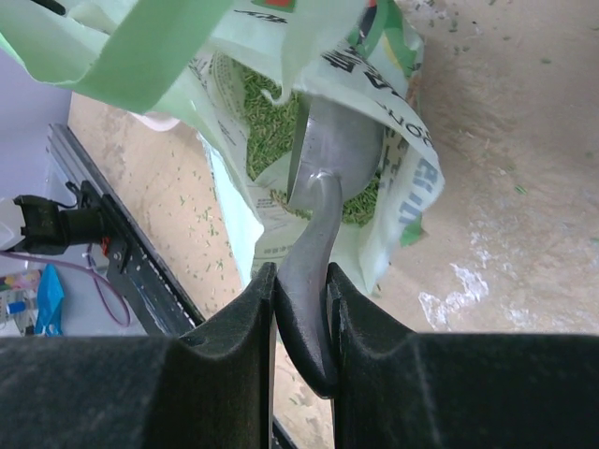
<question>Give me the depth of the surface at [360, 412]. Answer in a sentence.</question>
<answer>The depth of the surface at [360, 412] is 6.7 centimetres.</answer>
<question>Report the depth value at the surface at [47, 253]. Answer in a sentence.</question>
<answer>The photo places the surface at [47, 253] at a depth of 57.5 centimetres.</answer>
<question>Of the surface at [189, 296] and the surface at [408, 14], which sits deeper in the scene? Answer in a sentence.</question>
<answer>Of the surface at [189, 296] and the surface at [408, 14], the one sitting further away is the surface at [189, 296].</answer>
